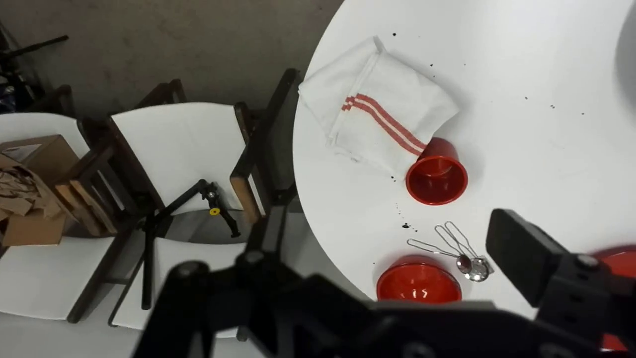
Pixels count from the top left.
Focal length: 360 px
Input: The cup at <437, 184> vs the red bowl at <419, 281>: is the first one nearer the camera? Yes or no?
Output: yes
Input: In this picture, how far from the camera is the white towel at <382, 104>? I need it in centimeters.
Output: about 56.5 cm
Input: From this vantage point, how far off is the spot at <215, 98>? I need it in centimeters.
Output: about 155.9 cm
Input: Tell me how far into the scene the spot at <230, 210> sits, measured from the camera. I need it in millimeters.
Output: about 1425 mm
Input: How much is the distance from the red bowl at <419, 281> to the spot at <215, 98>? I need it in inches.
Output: about 45.8 in
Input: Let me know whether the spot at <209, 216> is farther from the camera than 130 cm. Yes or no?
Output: yes
